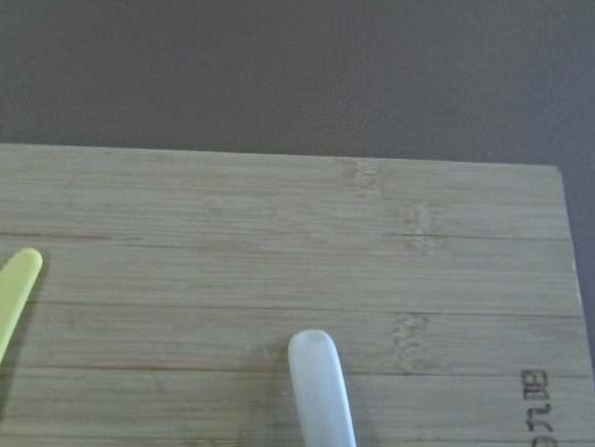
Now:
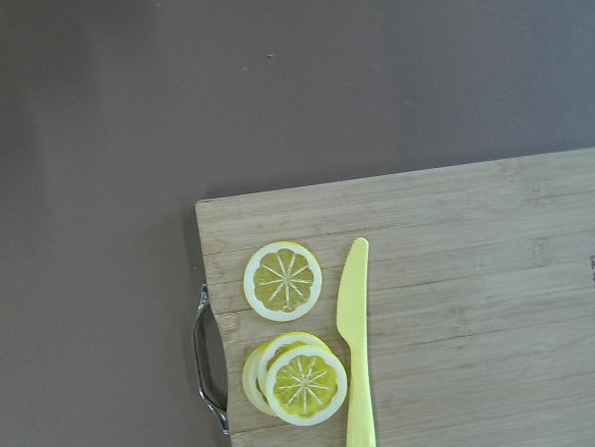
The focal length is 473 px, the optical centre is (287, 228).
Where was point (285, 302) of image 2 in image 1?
out of view
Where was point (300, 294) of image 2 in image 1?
out of view
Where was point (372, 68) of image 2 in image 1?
[157, 1]
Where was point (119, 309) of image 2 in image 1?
out of view
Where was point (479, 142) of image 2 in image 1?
[321, 133]
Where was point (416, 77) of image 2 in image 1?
[226, 24]
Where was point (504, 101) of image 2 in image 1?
[374, 79]
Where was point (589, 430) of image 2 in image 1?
out of view
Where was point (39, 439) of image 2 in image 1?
out of view
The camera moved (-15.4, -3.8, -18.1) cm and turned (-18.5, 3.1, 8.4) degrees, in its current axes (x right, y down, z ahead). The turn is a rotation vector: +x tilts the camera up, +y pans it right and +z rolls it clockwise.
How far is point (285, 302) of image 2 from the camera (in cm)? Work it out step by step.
Same point in image 1: out of view, so can't triangulate
Estimated depth ≈ 33.2 cm
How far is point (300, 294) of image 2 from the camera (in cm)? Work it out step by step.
Same point in image 1: out of view, so can't triangulate
Estimated depth ≈ 33.3 cm
